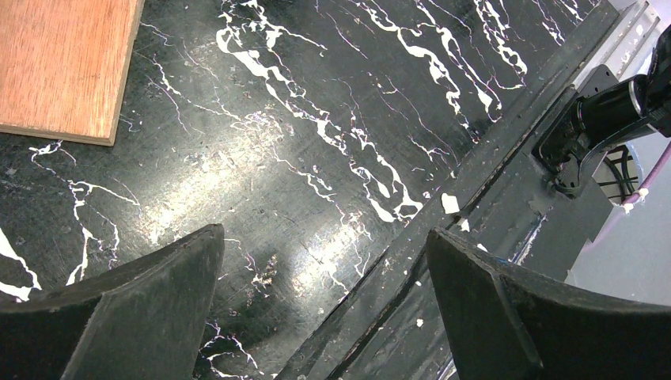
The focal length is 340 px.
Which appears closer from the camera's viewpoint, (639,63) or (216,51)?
(216,51)

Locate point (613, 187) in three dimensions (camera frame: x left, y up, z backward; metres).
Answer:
(-0.332, 0.007, -0.395)

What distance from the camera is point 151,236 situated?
0.714ft

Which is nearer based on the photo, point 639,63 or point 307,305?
point 307,305

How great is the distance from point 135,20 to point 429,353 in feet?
1.079

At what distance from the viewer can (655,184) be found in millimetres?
423

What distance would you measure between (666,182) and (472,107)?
310mm

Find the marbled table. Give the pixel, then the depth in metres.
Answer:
(316,119), 0.278 metres

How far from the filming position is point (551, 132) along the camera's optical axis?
14.68 inches

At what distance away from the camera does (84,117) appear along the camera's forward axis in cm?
20.5

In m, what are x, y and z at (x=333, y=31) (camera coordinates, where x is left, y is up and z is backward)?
(-0.004, 0.144, -0.303)

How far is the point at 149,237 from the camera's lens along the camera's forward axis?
217mm

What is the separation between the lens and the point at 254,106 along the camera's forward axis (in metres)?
0.261

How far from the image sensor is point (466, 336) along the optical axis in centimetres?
10.8

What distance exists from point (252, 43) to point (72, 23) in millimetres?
118

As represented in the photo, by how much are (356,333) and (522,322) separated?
0.196 metres

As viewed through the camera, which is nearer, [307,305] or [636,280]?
[307,305]

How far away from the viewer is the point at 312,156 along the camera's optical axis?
10.60 inches
